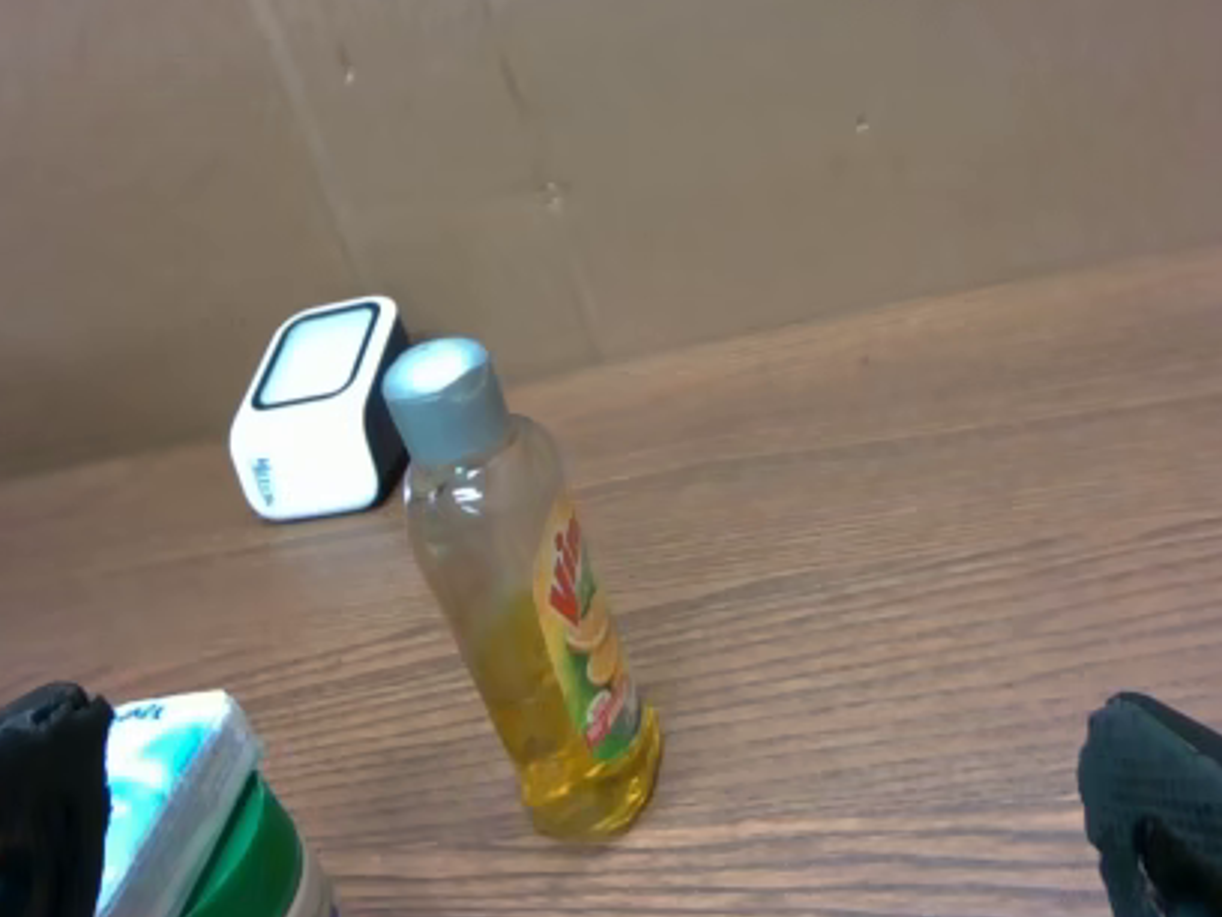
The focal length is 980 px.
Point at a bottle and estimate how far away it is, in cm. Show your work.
Location: (531, 594)
Edge pixels: (446, 616), (592, 562)
Size in pixels = √((592 − 446)² + (616 − 562)²) = 156 px
Actual size ≈ 4.6 cm
Distance = focal length × actual size / size in pixels = 980 × 4.6 / 156 = 28.9 cm
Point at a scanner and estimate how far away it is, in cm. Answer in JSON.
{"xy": [318, 409], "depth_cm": 55.1}
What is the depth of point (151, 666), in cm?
47.6
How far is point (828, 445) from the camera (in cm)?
48.8
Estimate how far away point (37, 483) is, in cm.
75.8
